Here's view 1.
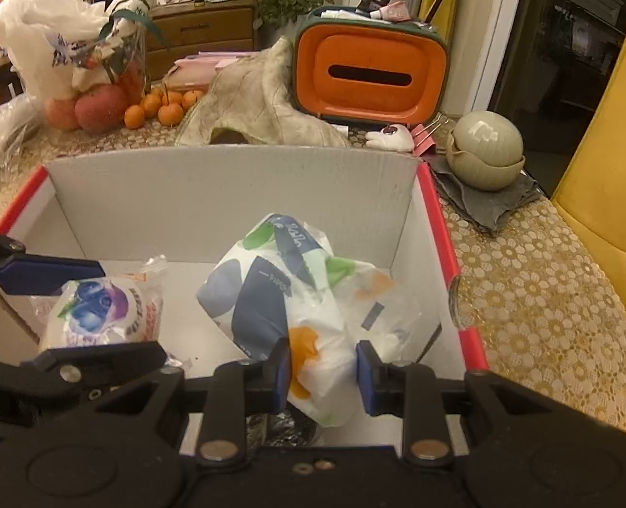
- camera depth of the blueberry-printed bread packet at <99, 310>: 12 centimetres
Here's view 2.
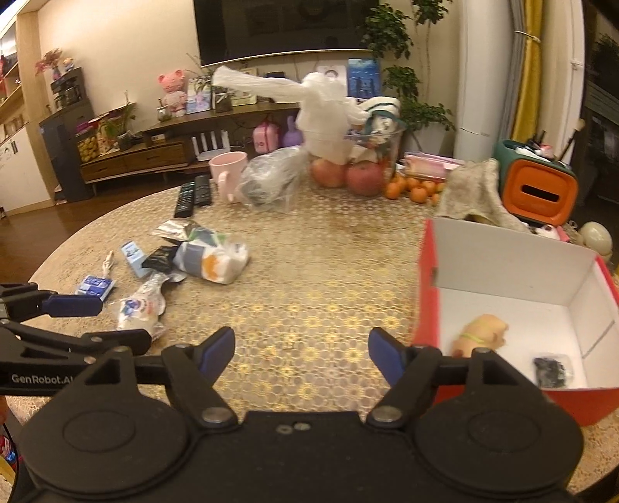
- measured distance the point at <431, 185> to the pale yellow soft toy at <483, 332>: 40 centimetres
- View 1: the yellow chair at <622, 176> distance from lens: 29 centimetres
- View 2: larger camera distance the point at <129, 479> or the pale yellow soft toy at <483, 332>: The pale yellow soft toy at <483, 332>
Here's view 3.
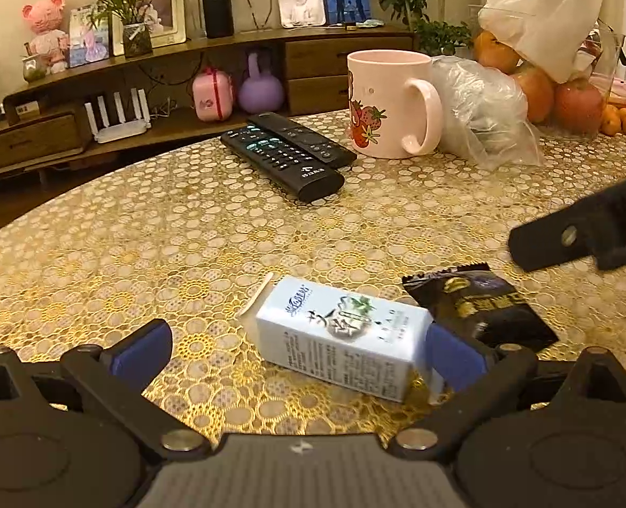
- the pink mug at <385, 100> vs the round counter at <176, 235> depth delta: 5 centimetres
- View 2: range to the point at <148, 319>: 31 centimetres
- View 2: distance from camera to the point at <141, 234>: 55 centimetres
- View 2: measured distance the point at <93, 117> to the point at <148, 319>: 270 centimetres
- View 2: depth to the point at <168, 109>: 173 centimetres
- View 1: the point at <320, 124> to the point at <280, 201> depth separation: 15 centimetres
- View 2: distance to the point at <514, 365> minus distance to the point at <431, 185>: -30 centimetres
